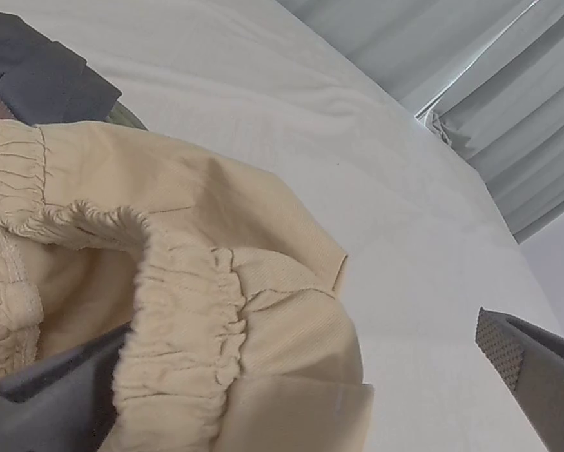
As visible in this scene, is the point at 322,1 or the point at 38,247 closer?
the point at 38,247

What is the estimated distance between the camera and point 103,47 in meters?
0.285

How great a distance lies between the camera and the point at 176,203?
180 mm

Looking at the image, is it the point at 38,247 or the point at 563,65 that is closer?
the point at 38,247

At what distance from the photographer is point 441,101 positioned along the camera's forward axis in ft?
3.958

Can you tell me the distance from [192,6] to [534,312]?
1.126 m

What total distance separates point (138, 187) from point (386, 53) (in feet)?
3.790

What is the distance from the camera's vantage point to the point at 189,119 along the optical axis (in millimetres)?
326

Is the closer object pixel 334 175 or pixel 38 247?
pixel 38 247

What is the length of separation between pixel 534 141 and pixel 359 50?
1061mm

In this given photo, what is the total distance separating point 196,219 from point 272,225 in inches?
1.72

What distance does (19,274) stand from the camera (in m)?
0.112

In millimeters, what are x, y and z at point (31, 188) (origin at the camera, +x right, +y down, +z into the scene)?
(-104, -11, 122)

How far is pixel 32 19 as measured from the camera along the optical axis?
0.764ft

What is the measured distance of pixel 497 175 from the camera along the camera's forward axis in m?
1.549

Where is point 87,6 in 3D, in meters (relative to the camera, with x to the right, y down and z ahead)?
(-0.225, -0.230, 0.293)

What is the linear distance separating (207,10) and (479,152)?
145.9 cm

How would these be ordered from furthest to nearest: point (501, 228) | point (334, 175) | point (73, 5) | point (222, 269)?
1. point (501, 228)
2. point (334, 175)
3. point (73, 5)
4. point (222, 269)

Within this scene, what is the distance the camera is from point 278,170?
0.382 metres

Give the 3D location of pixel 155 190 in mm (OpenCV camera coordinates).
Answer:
(-66, -17, 170)

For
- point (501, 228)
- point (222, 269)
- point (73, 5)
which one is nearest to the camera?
point (222, 269)

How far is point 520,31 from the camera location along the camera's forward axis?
0.919m

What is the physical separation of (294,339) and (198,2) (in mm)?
592
